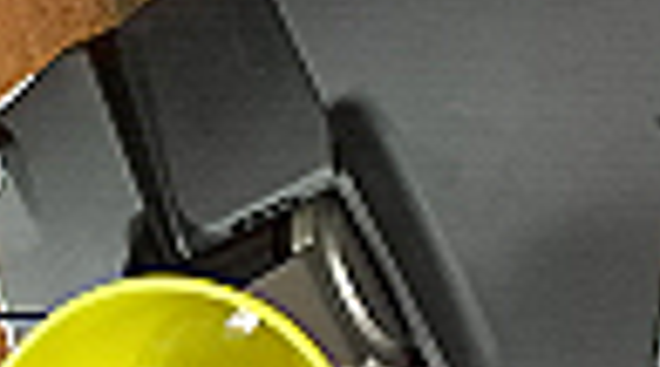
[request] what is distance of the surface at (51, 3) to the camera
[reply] around 34.6 in
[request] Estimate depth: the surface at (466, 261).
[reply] around 16.0 in
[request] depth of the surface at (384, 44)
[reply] around 17.0 in
